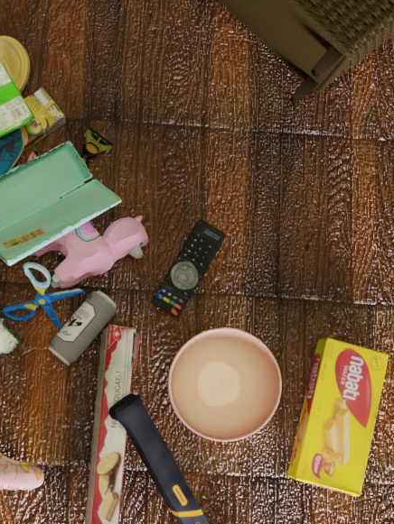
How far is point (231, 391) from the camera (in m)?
1.09
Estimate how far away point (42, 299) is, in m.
1.13
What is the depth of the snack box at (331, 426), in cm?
114.5
